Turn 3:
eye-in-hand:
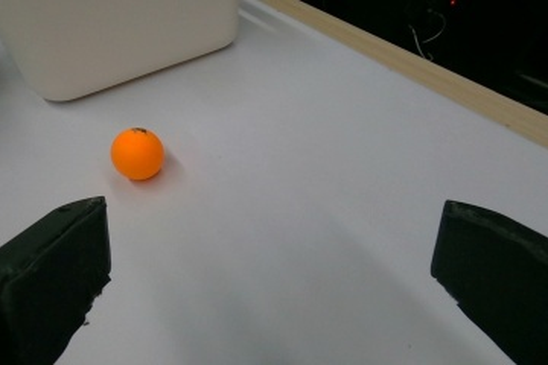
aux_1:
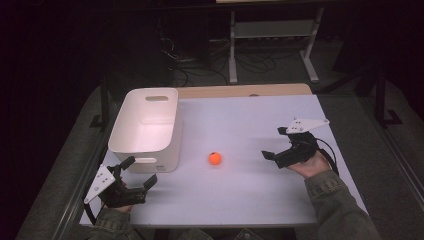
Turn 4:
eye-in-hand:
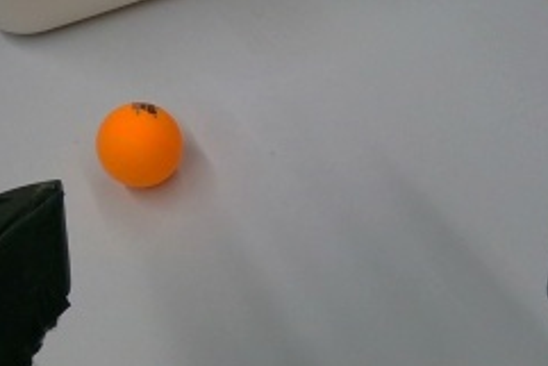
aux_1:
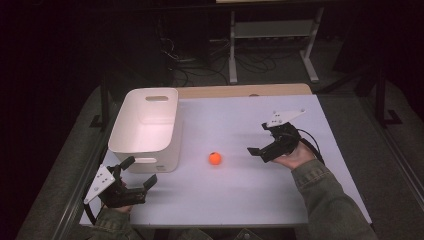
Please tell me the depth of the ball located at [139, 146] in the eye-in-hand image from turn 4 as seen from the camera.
21.9 cm
